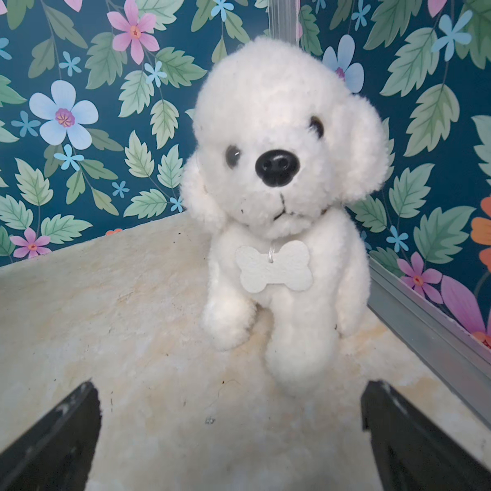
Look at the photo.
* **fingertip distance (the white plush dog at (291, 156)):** 4.4 in
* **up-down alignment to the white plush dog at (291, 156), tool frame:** up 2.4 in
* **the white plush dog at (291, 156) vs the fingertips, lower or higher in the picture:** higher
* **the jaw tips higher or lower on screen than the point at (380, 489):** higher
